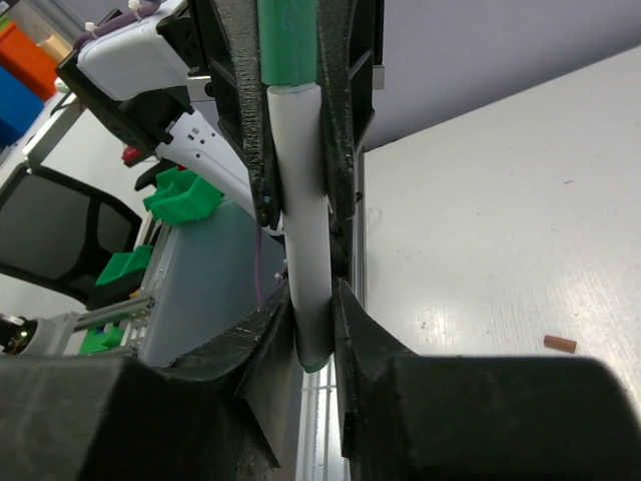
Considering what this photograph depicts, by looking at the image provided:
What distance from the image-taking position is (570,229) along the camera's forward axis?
19.95 inches

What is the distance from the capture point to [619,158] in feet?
1.723

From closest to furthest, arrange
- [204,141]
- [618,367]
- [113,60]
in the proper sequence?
1. [113,60]
2. [618,367]
3. [204,141]

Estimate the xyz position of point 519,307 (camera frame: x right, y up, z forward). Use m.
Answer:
(0.237, -0.085, 0.486)

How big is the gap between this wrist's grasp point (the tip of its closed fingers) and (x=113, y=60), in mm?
333

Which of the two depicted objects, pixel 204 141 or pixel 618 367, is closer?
pixel 618 367

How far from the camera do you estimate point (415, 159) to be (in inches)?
28.55

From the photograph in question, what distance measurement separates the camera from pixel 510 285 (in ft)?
1.664

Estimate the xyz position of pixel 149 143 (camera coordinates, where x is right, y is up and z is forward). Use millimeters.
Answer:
(-210, 111, 461)

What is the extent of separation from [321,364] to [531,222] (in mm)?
500

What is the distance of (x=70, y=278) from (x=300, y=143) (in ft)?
4.949

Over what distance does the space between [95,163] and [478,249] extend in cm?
192.0

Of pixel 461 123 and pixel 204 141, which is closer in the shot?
pixel 204 141

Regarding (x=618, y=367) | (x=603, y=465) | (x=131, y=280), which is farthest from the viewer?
(x=131, y=280)

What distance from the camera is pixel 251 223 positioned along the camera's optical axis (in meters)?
0.868

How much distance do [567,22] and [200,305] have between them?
826 millimetres

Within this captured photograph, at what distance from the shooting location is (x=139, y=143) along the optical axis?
461 mm

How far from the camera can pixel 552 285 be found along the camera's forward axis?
48.0 centimetres

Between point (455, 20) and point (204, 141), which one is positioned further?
point (455, 20)

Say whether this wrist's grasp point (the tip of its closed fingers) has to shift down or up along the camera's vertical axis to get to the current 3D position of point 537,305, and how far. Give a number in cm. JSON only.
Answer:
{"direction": "down", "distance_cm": 6.2}

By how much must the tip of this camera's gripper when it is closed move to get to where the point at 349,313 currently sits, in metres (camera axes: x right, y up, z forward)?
(0.011, -0.002, -0.041)

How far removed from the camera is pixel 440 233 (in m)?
0.606

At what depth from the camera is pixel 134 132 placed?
1.471 feet

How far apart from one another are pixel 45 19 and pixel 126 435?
0.818 metres

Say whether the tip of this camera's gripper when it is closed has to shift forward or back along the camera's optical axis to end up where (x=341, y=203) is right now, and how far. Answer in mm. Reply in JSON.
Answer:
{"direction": "back", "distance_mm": 56}

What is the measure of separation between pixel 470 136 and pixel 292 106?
66.8cm

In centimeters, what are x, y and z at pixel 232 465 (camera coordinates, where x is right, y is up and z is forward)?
(-1.7, -4.1, 7.1)
